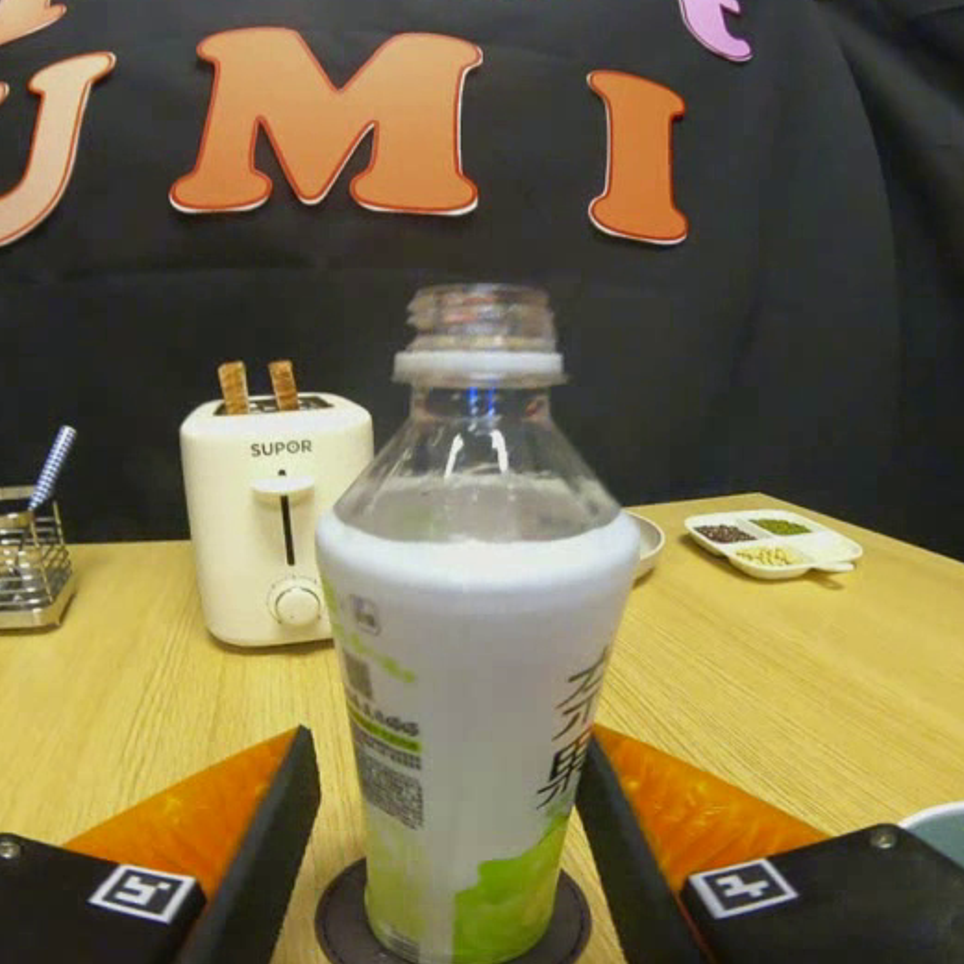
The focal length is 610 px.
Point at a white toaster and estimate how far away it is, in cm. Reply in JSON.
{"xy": [272, 457], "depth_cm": 31.9}
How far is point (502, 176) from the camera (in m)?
0.605
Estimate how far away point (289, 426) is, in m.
0.323
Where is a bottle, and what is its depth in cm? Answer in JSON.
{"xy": [478, 537], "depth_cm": 9.2}
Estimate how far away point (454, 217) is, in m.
0.599
